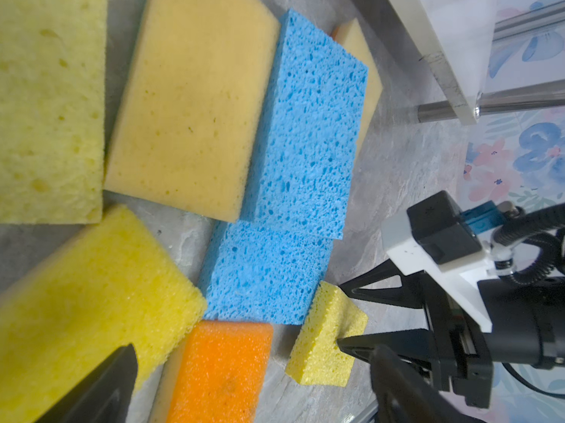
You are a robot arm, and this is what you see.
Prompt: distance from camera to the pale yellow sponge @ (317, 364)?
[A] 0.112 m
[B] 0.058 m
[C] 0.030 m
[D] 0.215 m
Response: D

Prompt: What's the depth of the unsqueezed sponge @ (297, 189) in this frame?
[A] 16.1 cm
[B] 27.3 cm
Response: A

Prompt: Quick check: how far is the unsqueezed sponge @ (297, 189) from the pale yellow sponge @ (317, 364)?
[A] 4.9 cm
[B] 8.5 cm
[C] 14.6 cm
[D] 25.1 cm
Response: C

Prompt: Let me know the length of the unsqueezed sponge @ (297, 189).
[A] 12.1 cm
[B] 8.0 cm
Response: A

